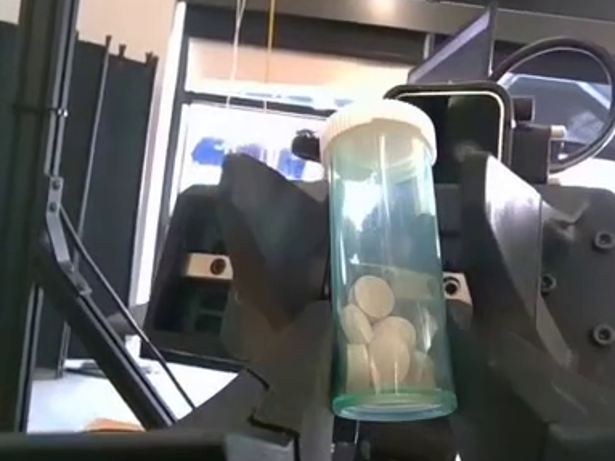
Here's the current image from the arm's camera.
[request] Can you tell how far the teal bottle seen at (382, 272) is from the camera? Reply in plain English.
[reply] 3.8 inches or so.
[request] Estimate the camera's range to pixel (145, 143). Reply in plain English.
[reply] It's 116.6 inches away.
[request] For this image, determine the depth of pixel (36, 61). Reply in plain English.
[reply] 18.0 inches, roughly.
